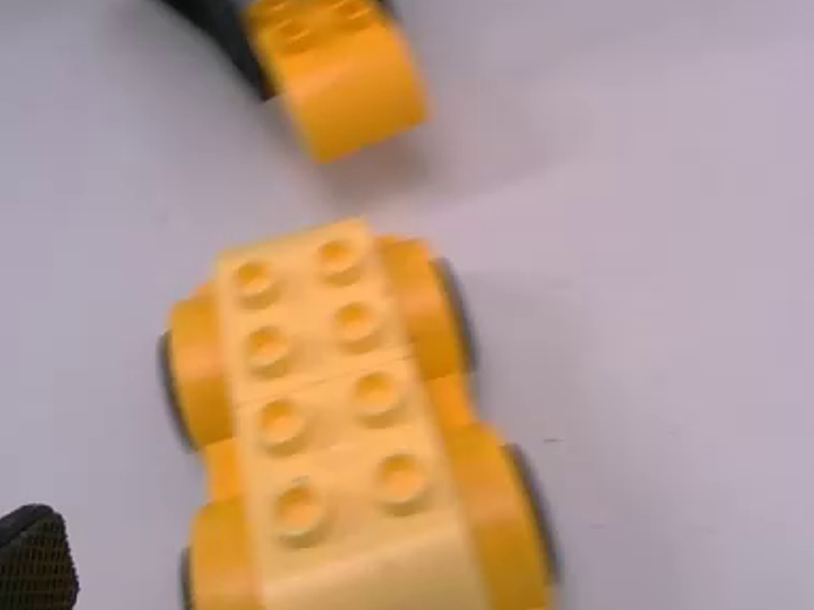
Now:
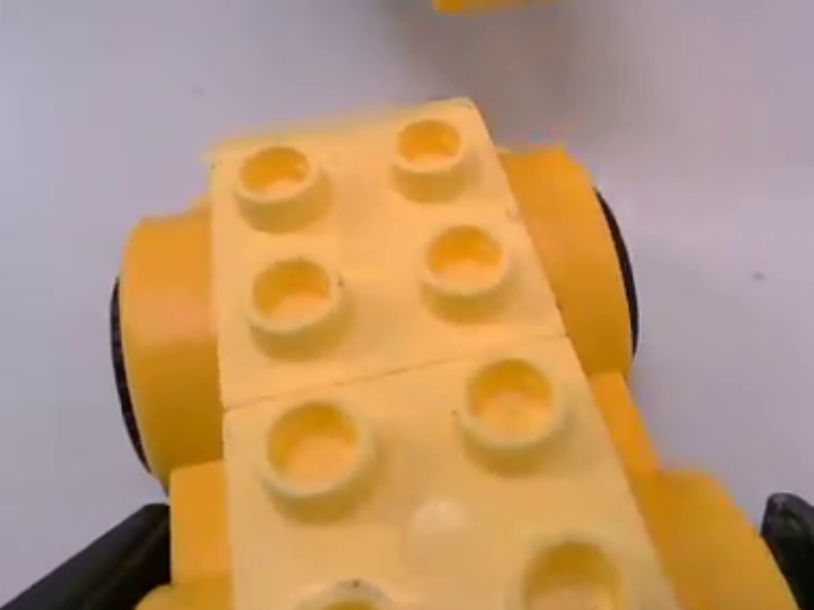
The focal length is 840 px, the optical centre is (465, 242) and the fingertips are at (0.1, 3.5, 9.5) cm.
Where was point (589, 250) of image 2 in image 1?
[431, 307]
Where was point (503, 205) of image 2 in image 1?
[379, 285]
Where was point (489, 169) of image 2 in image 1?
[371, 264]
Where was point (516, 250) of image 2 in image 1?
[385, 312]
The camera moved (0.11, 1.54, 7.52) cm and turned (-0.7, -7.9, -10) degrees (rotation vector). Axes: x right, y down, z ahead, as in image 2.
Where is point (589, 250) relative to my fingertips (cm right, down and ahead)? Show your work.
In image 1: (431, 307)
Lens distortion: small
With the camera's turn undone = (431, 307) rotated by (0.7, 7.9, 10) degrees = (537, 300)
Parallax in x = 537 - 589 = -52 px
Pixels from centre = 537 - 465 = 72 px
Depth = (focal length · move right - pixels from centre · move ahead) / parallax = (840 · 0.11 - 72 · 7.52) / (-52) = (92.4 - 541.44) / (-52) = -449.04 / (-52) = 8.6 cm
Right of the camera = (x - centre x) · depth / focal length = (589 - 465) · 8.6 / 840 = 1.3 cm
Down from the camera = (y - centre y) · depth / focal length = (250 - 242) · 8.6 / 840 = 0.1 cm
From the fingertips = (right, down, depth) - fingertips = (1.3, 0.1, 8.6) - (0.1, 3.5, 9.5) = (1.2, -3.4, -0.9) cm
Is that point where the fingertips would close? no
